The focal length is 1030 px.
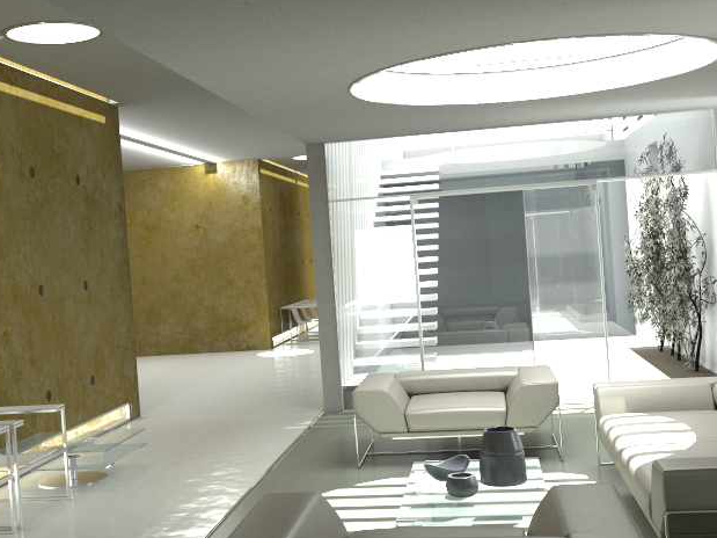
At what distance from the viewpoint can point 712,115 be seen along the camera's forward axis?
986 centimetres

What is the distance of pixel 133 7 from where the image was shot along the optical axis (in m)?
4.35

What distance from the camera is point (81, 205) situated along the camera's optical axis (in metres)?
9.60

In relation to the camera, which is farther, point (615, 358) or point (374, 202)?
point (615, 358)

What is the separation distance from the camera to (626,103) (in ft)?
29.7

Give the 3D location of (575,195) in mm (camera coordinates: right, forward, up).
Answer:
(2072, 9990, 706)

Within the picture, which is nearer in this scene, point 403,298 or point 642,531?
point 642,531

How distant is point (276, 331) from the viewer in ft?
59.9

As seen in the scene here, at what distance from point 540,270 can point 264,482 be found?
13.0 feet

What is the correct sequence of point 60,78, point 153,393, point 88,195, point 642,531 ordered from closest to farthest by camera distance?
point 642,531 < point 60,78 < point 88,195 < point 153,393

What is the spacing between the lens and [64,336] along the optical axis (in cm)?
899

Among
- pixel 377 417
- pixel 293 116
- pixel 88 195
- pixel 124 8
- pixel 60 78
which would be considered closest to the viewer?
pixel 124 8

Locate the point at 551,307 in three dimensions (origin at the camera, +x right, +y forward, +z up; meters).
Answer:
(1.86, 10.04, -0.37)

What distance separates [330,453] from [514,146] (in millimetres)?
3706

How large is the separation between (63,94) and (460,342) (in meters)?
4.46

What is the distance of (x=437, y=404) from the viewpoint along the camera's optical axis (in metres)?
7.63

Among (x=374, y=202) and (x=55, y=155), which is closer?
(x=55, y=155)

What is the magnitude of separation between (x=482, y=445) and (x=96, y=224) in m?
5.37

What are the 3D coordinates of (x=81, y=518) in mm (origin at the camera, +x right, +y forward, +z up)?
(-1782, 6526, -1607)

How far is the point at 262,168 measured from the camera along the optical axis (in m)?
18.0

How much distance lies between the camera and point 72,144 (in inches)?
373

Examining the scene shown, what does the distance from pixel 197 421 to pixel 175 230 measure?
8063 mm

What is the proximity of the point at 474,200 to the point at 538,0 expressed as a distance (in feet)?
17.3
